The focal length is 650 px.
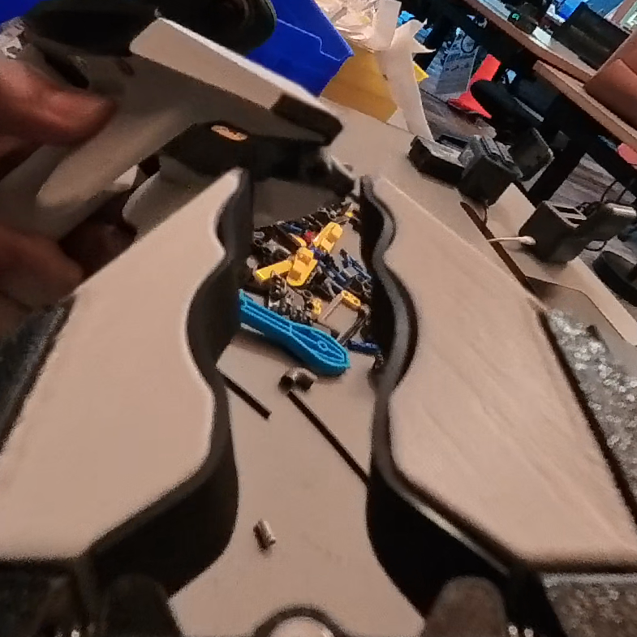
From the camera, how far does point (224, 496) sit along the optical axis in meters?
0.075

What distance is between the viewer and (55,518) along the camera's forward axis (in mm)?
69

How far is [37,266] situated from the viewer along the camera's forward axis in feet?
0.630

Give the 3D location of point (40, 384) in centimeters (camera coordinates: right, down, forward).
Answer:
(-3.5, 0.7, 8.3)

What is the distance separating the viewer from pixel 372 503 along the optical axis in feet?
0.260

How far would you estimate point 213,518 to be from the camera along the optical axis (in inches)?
2.94

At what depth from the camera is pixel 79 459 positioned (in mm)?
75

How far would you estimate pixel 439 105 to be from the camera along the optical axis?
4.419 m

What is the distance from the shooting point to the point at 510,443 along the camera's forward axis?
0.253ft

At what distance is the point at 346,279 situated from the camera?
0.448m
